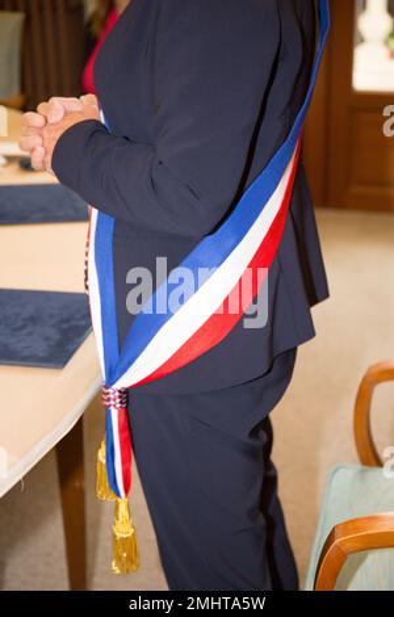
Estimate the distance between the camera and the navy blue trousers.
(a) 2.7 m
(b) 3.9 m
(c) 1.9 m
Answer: a
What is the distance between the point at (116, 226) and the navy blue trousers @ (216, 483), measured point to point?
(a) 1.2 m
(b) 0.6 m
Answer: b
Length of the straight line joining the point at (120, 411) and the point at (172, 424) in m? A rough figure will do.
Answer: 0.1 m
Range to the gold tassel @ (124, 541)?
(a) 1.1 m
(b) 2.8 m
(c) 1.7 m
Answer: b
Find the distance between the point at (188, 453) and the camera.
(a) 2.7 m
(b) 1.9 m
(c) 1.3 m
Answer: a
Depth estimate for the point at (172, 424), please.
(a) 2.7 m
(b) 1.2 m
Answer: a
